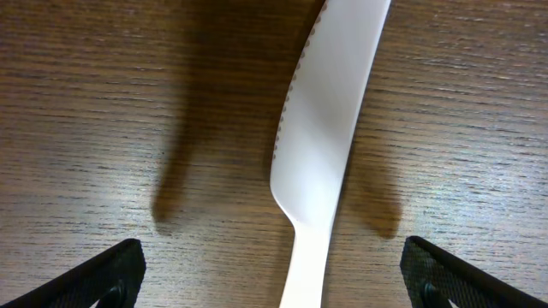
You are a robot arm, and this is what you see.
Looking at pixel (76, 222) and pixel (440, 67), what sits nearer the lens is pixel (440, 67).
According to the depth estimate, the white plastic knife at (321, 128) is 8.1 cm from the camera.
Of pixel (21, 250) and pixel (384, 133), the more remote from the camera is pixel (21, 250).
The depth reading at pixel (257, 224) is 10.1 cm.
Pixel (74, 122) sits 8.6 cm from the camera.
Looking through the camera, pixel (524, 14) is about 6.8 cm away.
